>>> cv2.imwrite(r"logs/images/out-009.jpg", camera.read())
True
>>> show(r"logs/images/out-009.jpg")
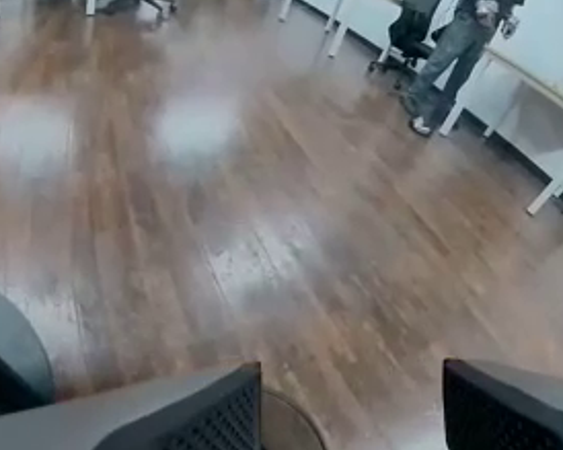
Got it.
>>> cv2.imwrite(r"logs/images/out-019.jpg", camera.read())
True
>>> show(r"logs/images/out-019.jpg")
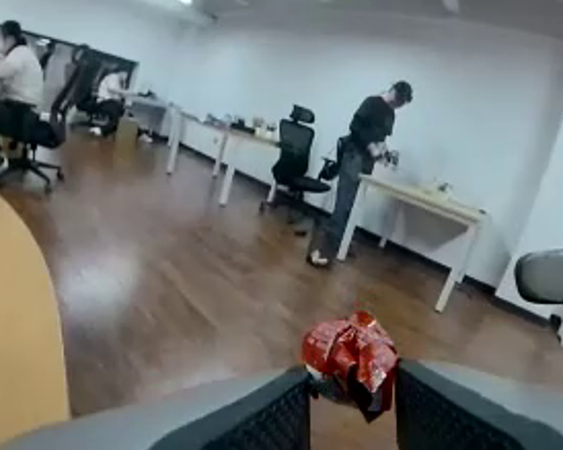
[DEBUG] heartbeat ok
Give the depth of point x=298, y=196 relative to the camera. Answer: Approximately 12.3 ft
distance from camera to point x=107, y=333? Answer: Approximately 3.7 ft
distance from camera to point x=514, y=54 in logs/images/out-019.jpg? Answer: Approximately 7.0 ft
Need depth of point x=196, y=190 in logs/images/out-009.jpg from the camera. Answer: Approximately 3.2 ft
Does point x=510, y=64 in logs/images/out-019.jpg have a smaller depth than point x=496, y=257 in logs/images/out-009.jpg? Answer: No
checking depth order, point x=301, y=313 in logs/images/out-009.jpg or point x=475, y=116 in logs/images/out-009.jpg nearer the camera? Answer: Point x=301, y=313 in logs/images/out-009.jpg
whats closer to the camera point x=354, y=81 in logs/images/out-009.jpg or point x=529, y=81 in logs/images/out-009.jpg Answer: Point x=529, y=81 in logs/images/out-009.jpg
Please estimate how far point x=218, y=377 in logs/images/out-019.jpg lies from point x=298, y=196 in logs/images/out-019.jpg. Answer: Approximately 9.4 ft
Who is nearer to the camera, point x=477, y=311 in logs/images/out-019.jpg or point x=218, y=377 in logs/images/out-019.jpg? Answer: Point x=218, y=377 in logs/images/out-019.jpg
